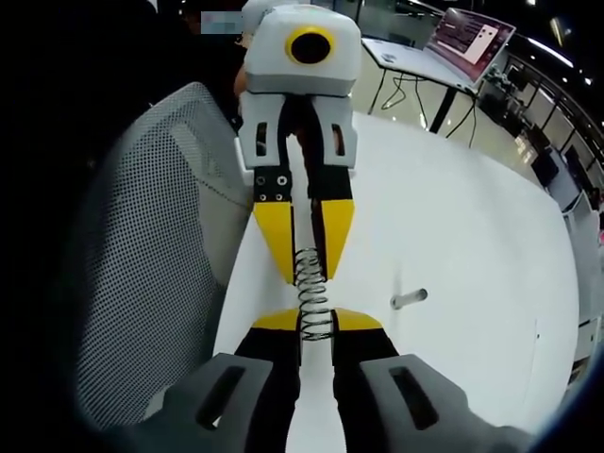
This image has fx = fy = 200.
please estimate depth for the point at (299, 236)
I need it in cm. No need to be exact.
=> 25
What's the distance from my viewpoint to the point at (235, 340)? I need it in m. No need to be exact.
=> 0.18
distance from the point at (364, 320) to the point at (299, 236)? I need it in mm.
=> 165
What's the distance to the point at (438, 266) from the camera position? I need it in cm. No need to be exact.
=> 23
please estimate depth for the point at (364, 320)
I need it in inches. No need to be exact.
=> 4
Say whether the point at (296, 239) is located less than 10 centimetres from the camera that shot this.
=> no
